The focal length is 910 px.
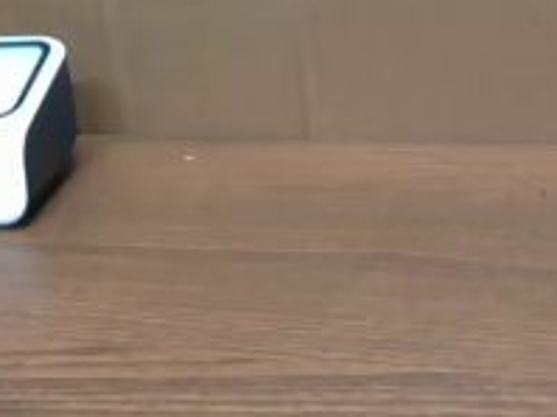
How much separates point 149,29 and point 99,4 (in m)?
0.042

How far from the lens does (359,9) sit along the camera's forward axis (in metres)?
0.604

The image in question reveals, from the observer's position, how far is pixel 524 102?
60.3 cm

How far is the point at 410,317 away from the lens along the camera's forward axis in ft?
1.471

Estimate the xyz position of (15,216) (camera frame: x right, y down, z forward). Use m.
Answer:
(-0.161, 0.005, 0.566)

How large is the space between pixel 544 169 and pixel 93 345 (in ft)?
1.006

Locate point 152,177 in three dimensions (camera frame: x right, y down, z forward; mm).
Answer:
(-85, -22, 625)

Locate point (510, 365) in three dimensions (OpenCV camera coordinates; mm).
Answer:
(105, 70, 407)

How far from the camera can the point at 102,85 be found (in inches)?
27.20

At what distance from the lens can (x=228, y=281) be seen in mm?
495

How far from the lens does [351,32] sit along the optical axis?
24.15 inches

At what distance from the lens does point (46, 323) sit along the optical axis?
475mm

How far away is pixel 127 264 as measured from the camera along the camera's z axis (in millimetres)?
521

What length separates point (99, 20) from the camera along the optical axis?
0.666m

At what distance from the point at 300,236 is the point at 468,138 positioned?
165mm

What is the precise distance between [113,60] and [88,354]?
293 mm

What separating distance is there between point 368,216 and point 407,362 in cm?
14.4

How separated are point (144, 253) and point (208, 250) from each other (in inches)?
1.49
